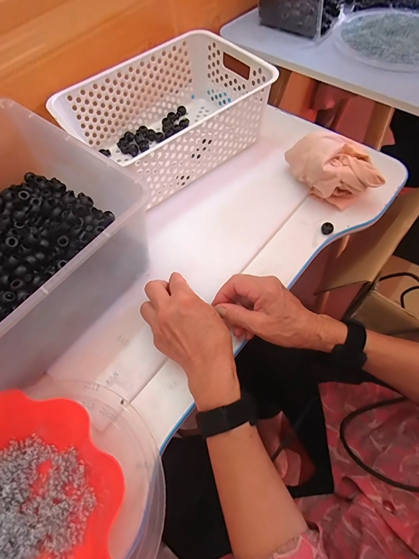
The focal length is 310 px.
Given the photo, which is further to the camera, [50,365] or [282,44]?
[282,44]

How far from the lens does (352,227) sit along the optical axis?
1.543 ft

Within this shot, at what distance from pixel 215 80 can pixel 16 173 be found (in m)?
0.394

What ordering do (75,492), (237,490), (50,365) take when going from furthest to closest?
1. (50,365)
2. (75,492)
3. (237,490)

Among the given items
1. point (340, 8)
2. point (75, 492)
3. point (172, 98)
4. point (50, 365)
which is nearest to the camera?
point (75, 492)

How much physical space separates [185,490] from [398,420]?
1.137ft

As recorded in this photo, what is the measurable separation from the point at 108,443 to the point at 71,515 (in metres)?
0.070

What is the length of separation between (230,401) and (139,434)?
119 millimetres

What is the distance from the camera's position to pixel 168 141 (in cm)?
41.2

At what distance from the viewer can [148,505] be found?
313mm

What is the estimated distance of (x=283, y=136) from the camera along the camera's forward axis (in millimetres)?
580

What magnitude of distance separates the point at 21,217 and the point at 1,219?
0.024 m

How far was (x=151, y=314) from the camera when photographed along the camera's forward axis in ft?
1.175

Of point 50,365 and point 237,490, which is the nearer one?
point 237,490

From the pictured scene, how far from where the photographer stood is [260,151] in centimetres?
54.9

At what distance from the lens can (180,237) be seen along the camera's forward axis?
1.538ft

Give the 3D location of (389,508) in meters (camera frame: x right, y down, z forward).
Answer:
(0.185, 0.235, 0.316)

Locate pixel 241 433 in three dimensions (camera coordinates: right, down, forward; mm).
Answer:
(30, 146, 292)

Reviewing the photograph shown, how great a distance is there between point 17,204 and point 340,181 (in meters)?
0.466

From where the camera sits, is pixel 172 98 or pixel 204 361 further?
pixel 172 98

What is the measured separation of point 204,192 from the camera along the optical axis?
20.24 inches

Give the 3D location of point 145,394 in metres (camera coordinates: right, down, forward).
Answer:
(-0.078, 0.140, 0.376)

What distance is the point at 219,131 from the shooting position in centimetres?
47.1
